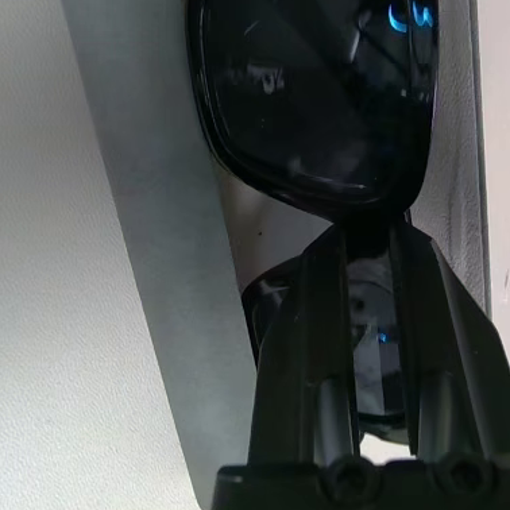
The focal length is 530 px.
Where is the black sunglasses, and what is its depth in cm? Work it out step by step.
Position in the image: (312, 65)
Opposite edges: (189, 55), (437, 55)
Apparent size = 437 - 189 = 248 px
Physical size: about 5.3 cm
Distance from the camera = focal length * physical size / apparent size = 530 * 5.3 / 248 = 11.3 cm
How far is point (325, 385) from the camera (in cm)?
8.3
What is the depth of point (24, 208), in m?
0.14
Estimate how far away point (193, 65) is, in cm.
11.6
